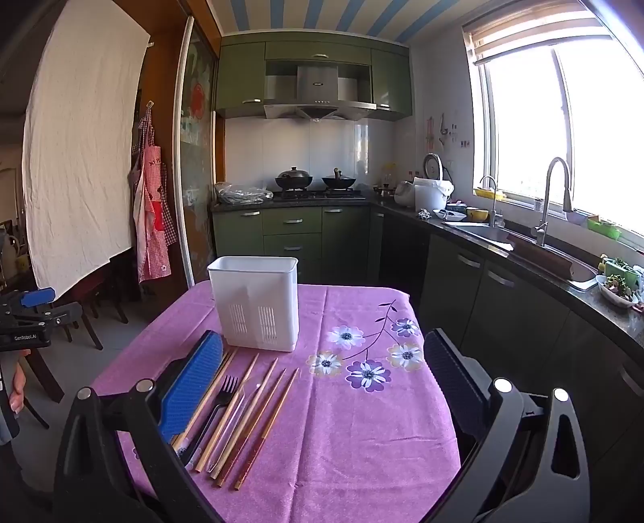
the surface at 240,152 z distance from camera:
83.7 in
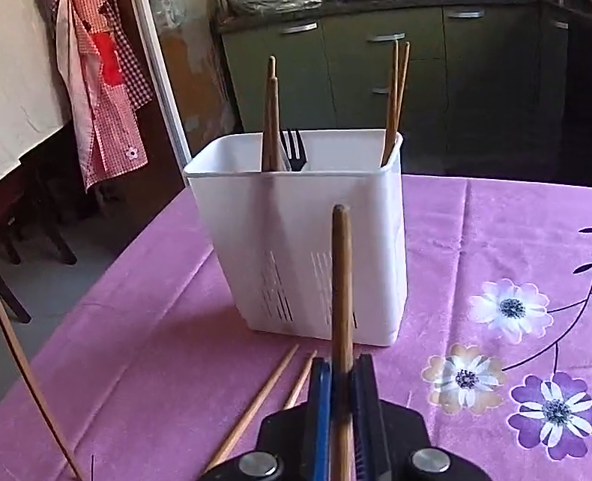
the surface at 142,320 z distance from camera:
17.2 in
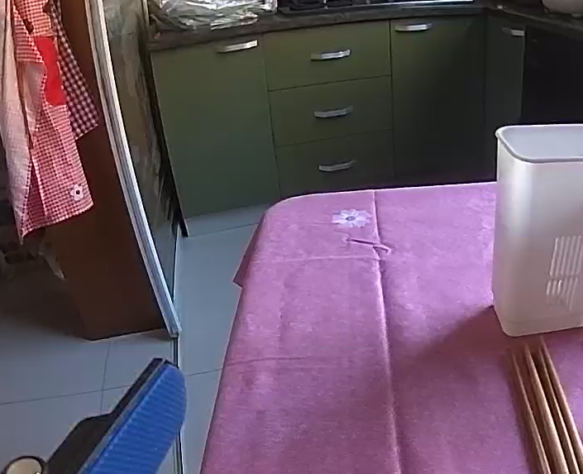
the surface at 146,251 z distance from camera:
54.1 in
